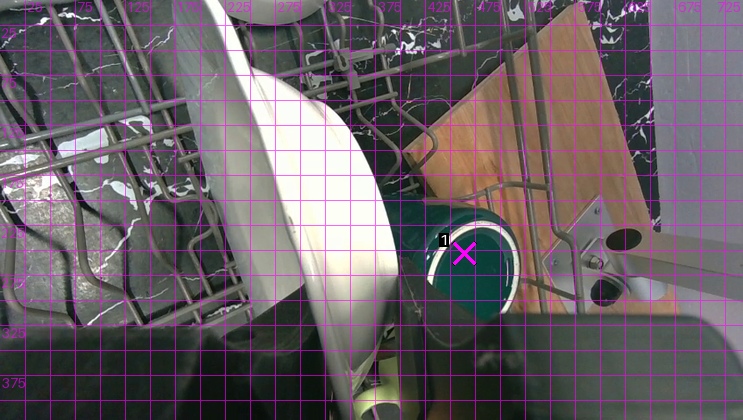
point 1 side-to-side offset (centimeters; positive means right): +5.4
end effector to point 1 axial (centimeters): 3.8
